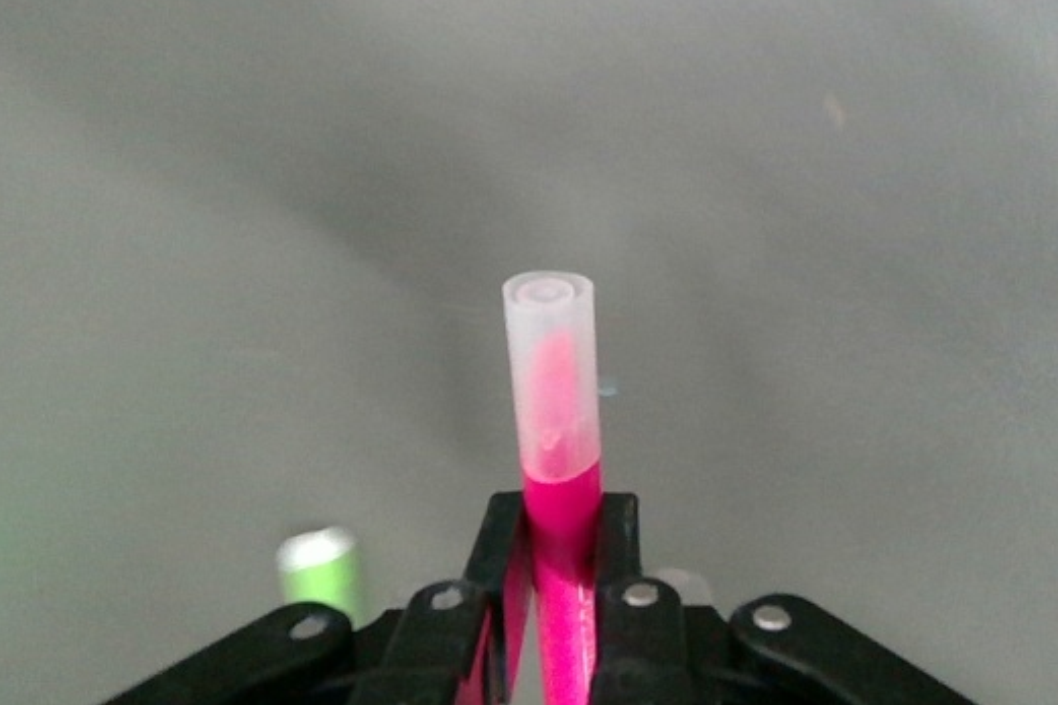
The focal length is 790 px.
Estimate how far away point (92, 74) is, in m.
0.23
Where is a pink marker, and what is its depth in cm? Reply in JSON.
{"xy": [549, 303], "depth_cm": 13.5}
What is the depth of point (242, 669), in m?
0.10
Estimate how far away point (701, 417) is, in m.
0.25
